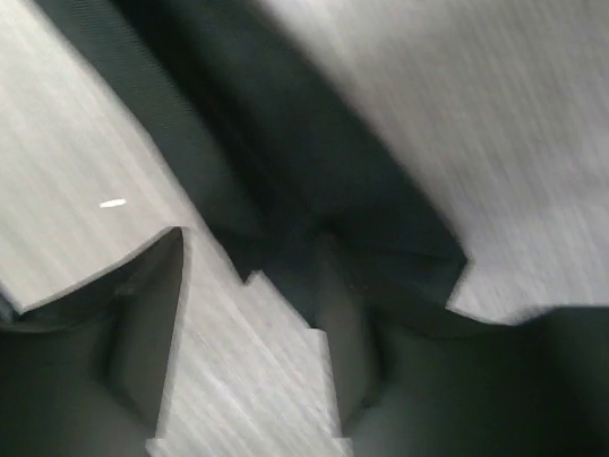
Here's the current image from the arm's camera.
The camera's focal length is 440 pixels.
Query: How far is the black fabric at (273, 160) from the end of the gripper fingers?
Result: 2.8 cm.
